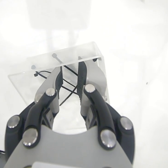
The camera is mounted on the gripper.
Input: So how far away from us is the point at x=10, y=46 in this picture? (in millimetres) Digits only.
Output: 117
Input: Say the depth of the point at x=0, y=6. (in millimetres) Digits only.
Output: 88
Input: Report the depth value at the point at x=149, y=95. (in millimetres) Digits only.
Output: 171
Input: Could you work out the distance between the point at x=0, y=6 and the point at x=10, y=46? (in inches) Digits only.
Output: 1.8
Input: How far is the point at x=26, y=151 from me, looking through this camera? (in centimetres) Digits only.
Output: 5.8
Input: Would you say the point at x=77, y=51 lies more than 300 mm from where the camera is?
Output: no
